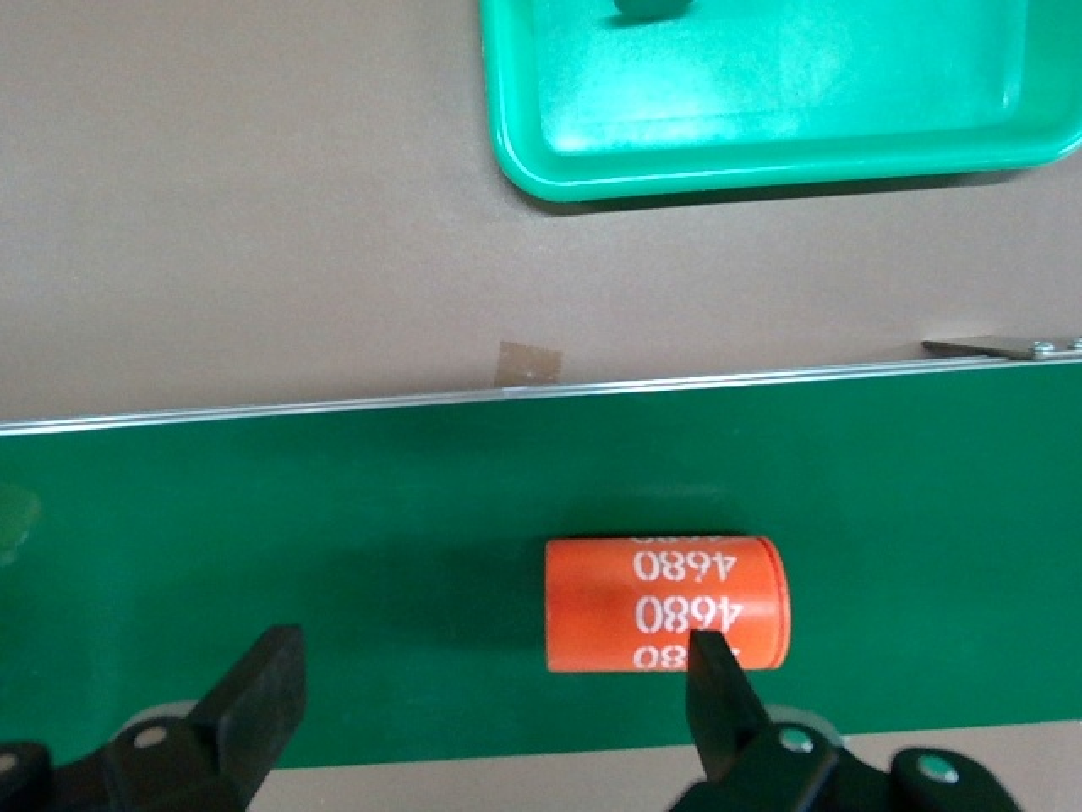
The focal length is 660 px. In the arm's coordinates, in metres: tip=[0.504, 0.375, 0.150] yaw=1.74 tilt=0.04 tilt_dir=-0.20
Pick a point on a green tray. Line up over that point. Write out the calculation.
Green tray: pixel (734, 93)
Spot straight below the gripper: (518, 531)
Offset right in the picture ≈ 0.094 m
Offset up in the picture ≈ 0.177 m
Picture right, in the arm's axes = (cos(yaw), sin(yaw)) = (cos(1.74), sin(1.74)) = (-0.168, 0.986)
Picture up, in the arm's axes = (-sin(yaw), cos(yaw)) = (-0.986, -0.168)
Move = offset right × picture right + offset up × picture up = 0.094 × (-0.168, 0.986) + 0.177 × (-0.986, -0.168) = (-0.190, 0.063) m
Goal = tip + move = (0.504, 0.375) + (-0.190, 0.063) = (0.314, 0.438) m
Distance to move = √((-0.190)² + 0.063²) = 0.200 m
Lined up to begin with (within 0.02 m)? 0.200 ≥ 0.02, so no
